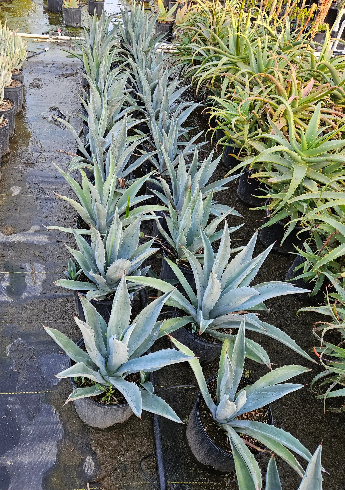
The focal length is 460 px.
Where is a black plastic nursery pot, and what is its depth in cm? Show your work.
Pixel: (207, 445)
Opposite edges: (207, 380), (212, 473)
Span in pixels = sqrt((212 - 207)^2 + (473 - 380)^2) = 93 px
Real span: about 28.9 cm
Distance from the camera = focal length * real span / span in pixels = 460 * 28.9 / 93 = 142.9 cm
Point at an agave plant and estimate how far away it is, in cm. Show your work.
Pixel: (227, 293)
Opposite edges: (166, 258), (313, 361)
Span in pixels = sqrt((313 - 166)^2 + (361 - 258)^2) = 179 px
Real span: about 59.2 cm
Distance from the camera = focal length * real span / span in pixels = 460 * 59.2 / 179 = 152.1 cm
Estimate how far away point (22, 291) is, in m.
1.93
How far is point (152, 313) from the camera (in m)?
1.38
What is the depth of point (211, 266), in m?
1.60
